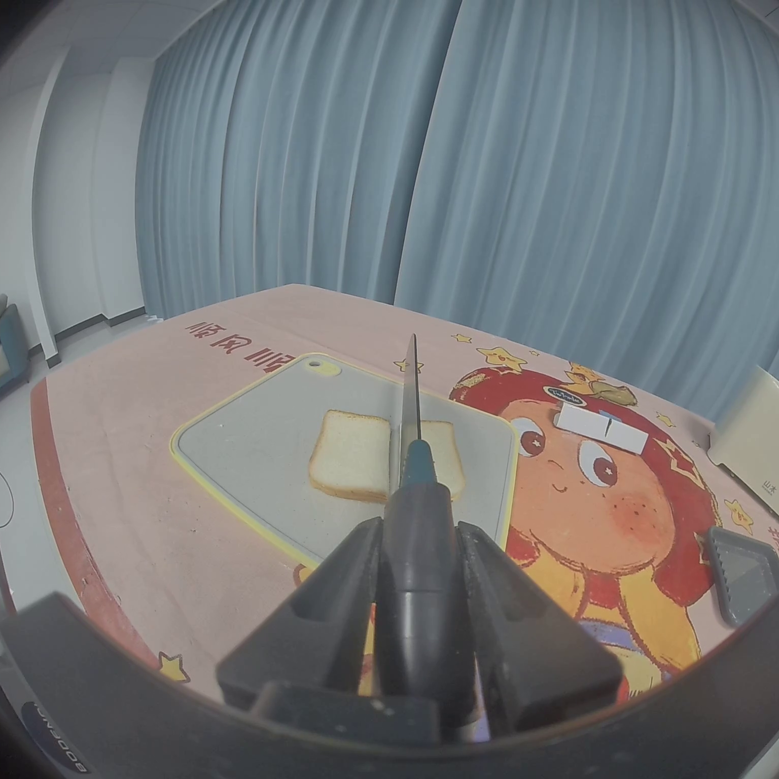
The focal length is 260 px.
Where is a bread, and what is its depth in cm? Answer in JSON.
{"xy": [349, 461], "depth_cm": 17.3}
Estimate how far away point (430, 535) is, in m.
0.068
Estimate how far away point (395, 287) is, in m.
1.039
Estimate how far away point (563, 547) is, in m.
0.153
